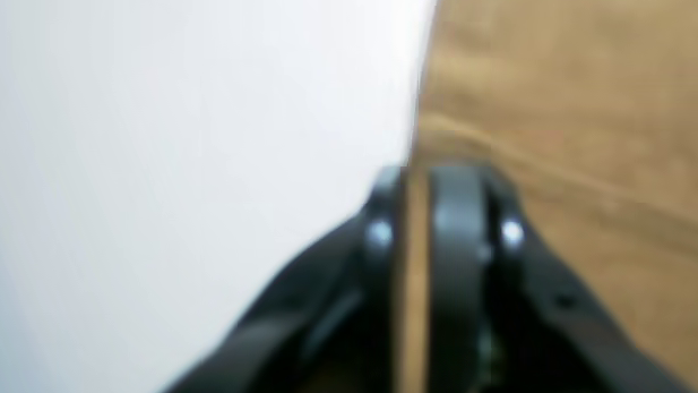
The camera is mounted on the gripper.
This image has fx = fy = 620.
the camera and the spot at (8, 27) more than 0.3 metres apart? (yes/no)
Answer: No
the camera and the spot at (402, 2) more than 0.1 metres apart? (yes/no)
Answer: Yes
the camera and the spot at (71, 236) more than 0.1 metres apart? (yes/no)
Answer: Yes
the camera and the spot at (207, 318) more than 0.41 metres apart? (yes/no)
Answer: No
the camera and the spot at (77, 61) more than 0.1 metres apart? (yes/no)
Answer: Yes
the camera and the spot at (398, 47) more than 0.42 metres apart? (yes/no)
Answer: No
